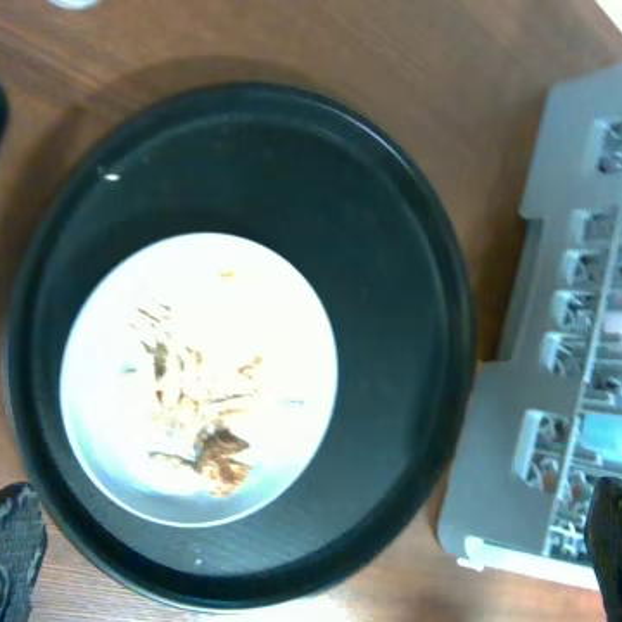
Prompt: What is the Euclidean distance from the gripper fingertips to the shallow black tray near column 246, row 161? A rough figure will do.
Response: 33 cm.

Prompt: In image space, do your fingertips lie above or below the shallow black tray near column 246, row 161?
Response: Below.

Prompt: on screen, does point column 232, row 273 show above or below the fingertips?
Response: Above.

